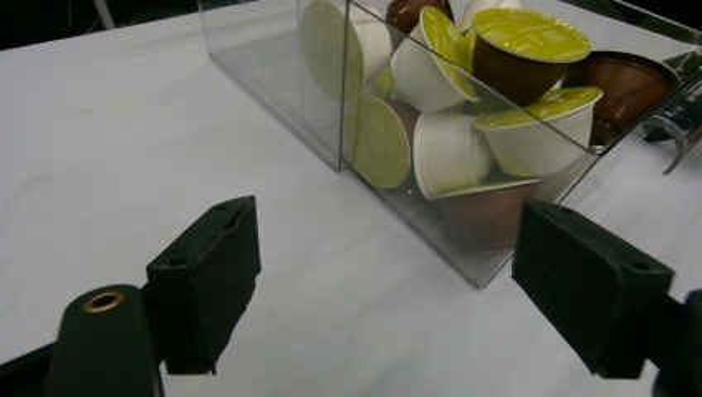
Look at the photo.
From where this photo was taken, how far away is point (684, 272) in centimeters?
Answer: 29 centimeters.
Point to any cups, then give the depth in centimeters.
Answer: (447, 148), 23 centimeters
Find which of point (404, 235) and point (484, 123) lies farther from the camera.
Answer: Point (404, 235).
